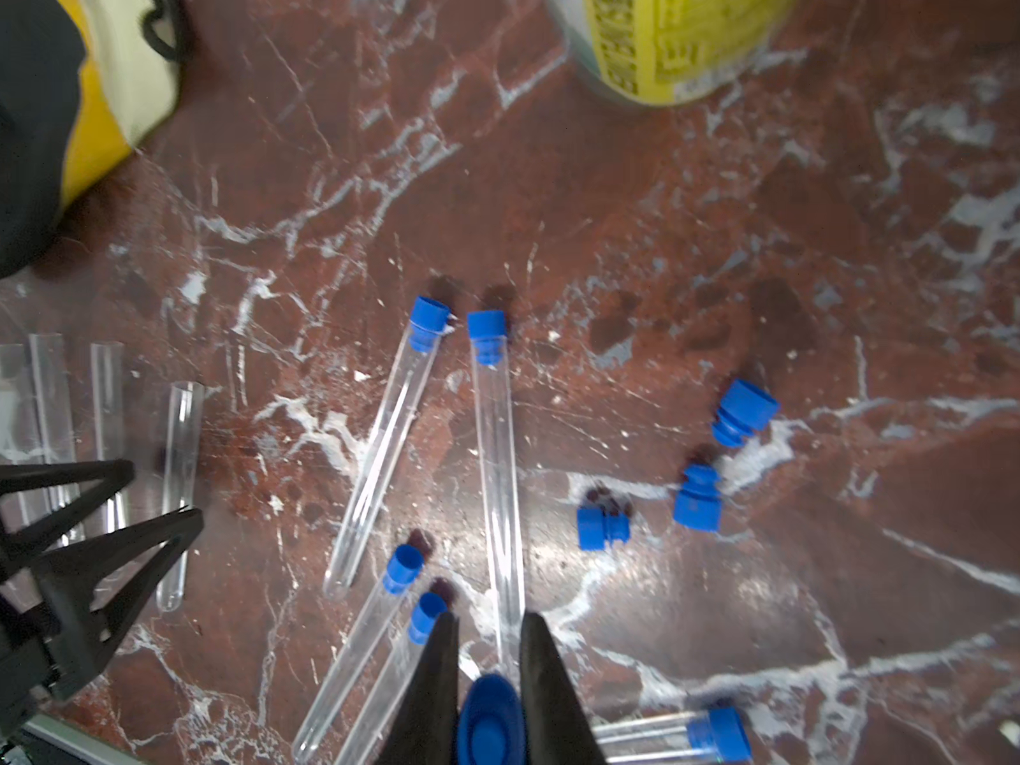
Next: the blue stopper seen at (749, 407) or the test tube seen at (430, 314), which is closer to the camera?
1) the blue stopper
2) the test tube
1
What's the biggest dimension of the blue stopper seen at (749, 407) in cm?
2.1 centimetres
